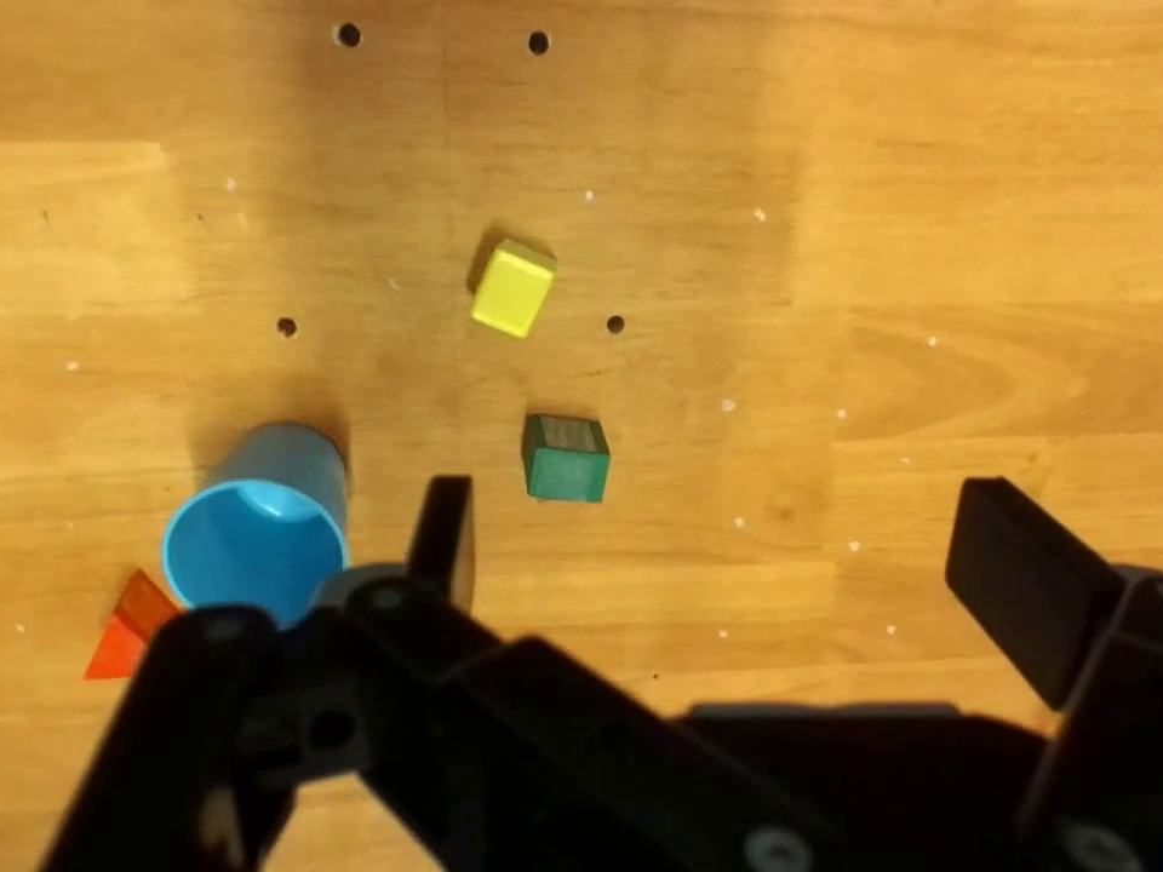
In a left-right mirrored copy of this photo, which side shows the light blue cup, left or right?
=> right
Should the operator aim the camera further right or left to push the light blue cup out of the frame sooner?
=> right
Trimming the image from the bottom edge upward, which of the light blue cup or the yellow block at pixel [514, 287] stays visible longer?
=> the yellow block
